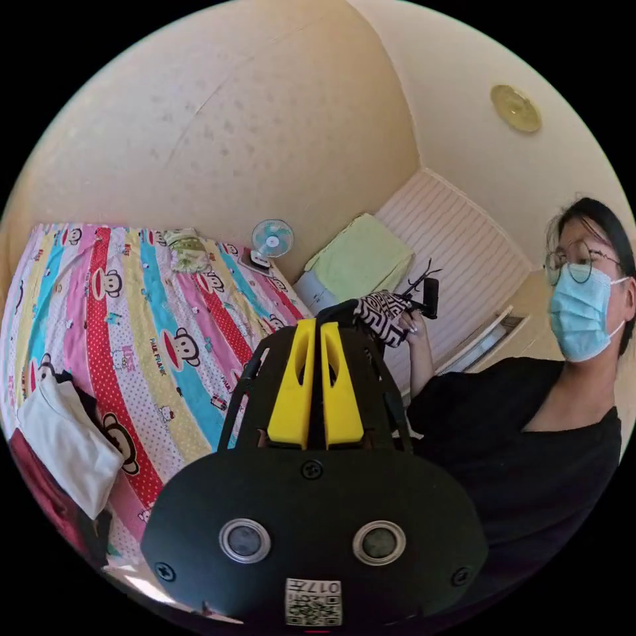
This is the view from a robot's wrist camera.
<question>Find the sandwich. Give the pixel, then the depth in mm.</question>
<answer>Not in this picture</answer>
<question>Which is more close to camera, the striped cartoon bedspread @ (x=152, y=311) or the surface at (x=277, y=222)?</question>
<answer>striped cartoon bedspread @ (x=152, y=311)</answer>
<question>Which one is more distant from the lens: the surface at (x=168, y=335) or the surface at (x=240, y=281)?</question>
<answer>surface at (x=240, y=281)</answer>
